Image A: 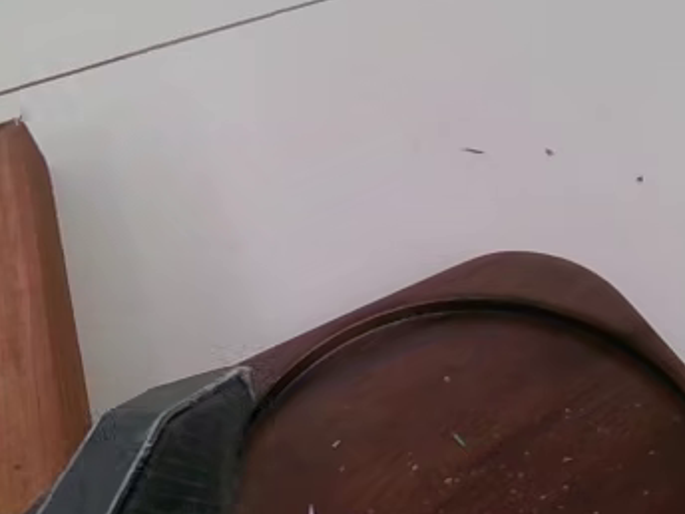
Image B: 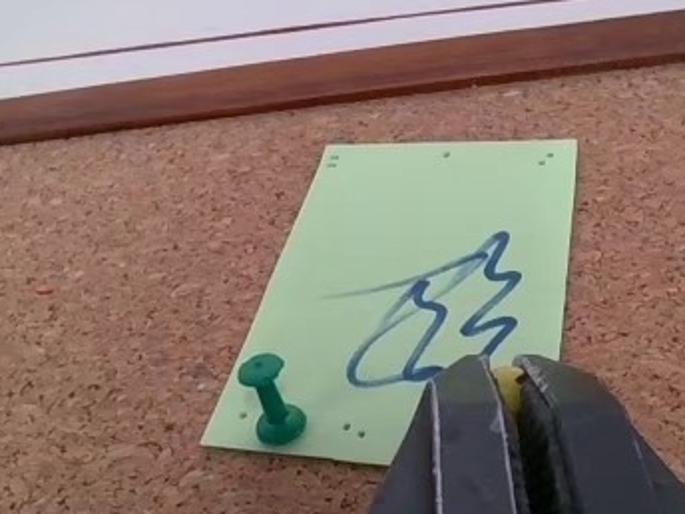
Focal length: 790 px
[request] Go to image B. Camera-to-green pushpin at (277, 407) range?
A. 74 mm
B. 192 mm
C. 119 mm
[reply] C
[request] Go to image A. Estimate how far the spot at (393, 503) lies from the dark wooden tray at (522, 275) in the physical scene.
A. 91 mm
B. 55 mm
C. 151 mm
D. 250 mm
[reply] B
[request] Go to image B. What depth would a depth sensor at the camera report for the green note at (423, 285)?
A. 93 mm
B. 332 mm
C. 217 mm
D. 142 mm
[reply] D
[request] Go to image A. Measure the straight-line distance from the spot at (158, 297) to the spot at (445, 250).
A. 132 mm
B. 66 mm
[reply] B
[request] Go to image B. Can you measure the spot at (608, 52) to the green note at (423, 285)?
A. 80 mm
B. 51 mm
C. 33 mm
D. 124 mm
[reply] A
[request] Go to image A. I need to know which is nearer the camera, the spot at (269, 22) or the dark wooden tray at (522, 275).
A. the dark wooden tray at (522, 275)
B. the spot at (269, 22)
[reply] A
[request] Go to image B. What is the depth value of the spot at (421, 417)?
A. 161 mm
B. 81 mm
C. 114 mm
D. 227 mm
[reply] B
